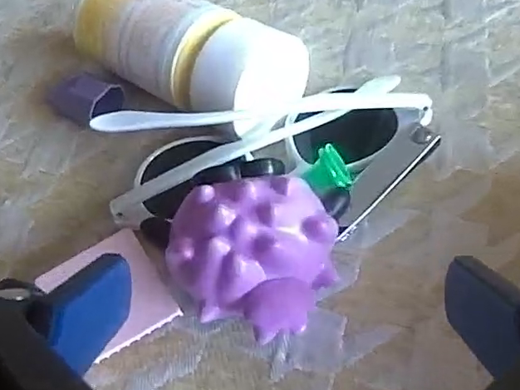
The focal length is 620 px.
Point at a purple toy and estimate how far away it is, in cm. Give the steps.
Pixel: (251, 244)
Opposite edges: (167, 259), (329, 259)
Span in pixels = 329 - 167 = 162 px
Actual span ≈ 4.7 cm
Depth = focal length · actual span / span in pixels = 620 · 4.7 / 162 = 18.0 cm
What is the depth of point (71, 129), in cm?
27.1
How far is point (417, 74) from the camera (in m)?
0.267
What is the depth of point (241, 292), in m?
0.169
